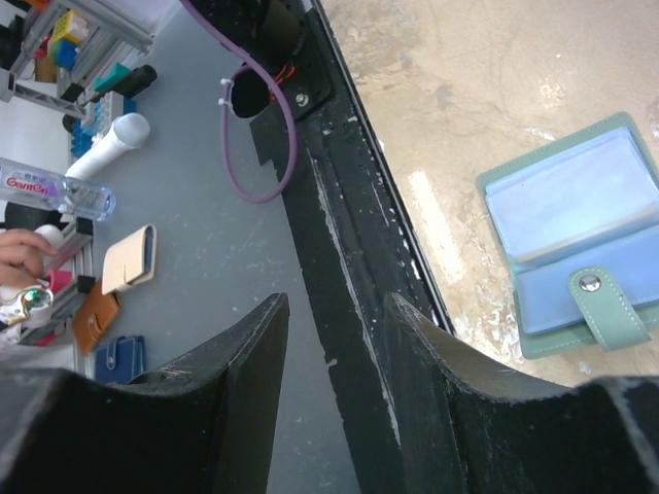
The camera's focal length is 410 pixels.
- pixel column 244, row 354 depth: 3.4in
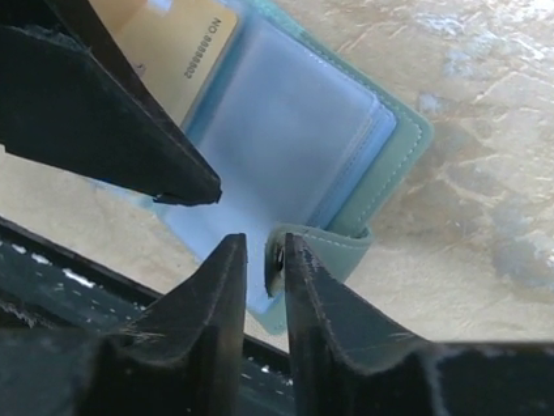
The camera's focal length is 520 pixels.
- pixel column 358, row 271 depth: 8.3in
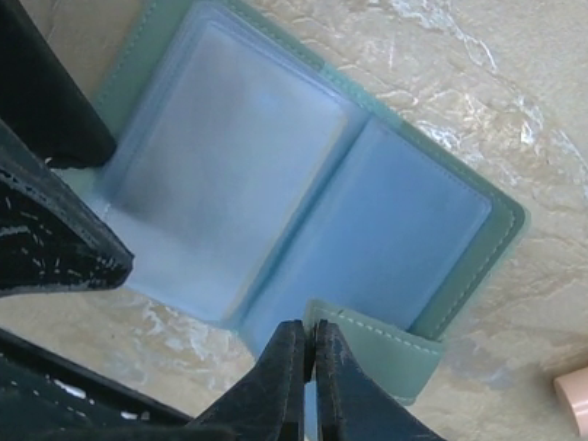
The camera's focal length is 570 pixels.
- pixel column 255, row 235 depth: 7.8in
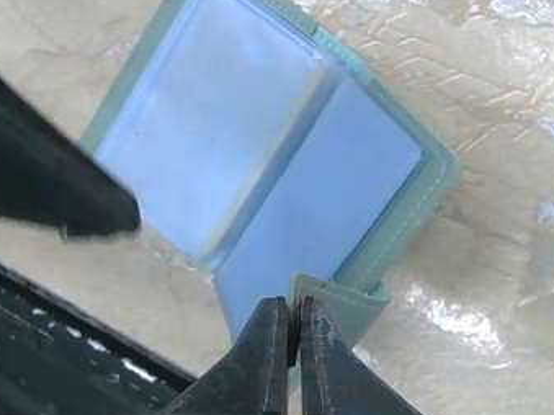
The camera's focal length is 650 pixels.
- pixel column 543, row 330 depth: 8.6in
